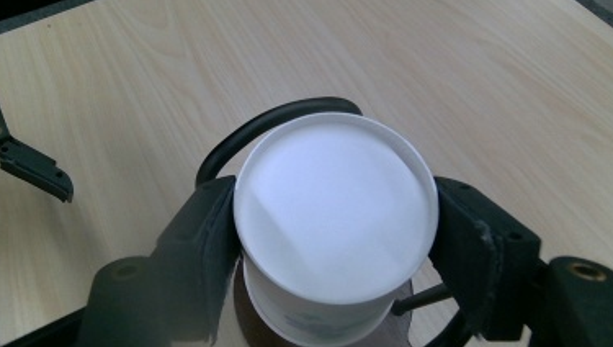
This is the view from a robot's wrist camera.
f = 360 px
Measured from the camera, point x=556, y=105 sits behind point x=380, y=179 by 0.191 m.
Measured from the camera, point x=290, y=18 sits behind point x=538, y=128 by 0.054 m.
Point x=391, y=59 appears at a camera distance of 0.304 m.
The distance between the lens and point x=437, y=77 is 0.295 m.
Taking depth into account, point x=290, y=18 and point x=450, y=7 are 0.149 m apart.
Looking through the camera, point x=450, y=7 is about 0.332 m away.
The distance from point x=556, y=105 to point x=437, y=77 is 0.094 m.
